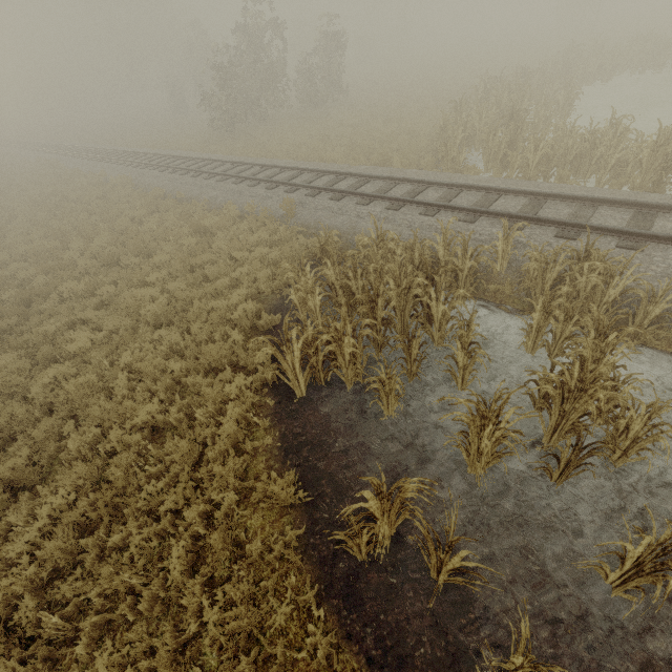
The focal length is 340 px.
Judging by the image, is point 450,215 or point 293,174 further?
point 293,174

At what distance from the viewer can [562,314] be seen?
5742 millimetres

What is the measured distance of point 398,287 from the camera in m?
6.52

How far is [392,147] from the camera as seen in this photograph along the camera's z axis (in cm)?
1628

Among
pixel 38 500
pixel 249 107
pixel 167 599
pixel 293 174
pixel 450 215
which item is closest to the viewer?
pixel 167 599

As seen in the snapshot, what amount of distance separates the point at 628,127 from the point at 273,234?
39.8 feet

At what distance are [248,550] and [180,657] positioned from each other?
4.02 ft

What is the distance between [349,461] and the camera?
18.2 ft

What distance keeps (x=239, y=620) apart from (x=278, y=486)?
151 centimetres

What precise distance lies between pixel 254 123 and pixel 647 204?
1101 inches

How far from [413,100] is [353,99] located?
6.71 meters

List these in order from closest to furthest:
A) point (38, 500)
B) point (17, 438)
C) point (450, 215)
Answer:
point (38, 500) → point (17, 438) → point (450, 215)

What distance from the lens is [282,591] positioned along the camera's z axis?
4375 mm

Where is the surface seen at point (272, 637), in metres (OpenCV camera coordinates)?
(-0.77, 3.64, 4.05)

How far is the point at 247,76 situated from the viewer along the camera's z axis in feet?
79.6

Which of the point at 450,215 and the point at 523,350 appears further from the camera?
the point at 450,215

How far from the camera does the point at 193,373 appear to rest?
23.8 feet

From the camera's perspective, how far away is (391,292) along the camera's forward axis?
20.4 ft

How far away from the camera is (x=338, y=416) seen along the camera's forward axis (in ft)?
20.5

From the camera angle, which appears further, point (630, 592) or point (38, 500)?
point (38, 500)

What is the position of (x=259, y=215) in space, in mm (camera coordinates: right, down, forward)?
(-2894, -4570, 12773)

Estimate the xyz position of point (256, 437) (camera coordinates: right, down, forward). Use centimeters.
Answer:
(-145, 186, 615)
